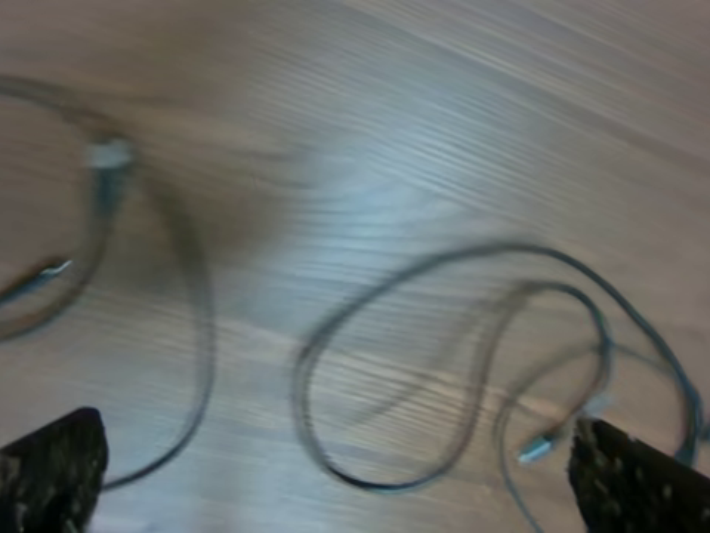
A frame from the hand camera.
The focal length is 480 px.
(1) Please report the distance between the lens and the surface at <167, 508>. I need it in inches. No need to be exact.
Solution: Roughly 13 inches
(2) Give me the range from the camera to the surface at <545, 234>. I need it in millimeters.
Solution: Roughly 352 millimeters
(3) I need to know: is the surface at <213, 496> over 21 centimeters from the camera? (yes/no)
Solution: Yes
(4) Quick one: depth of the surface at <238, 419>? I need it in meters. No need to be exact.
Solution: Roughly 0.34 meters
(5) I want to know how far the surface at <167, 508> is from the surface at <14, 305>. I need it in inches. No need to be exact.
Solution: Roughly 7 inches
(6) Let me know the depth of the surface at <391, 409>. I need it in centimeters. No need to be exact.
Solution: Roughly 36 centimeters
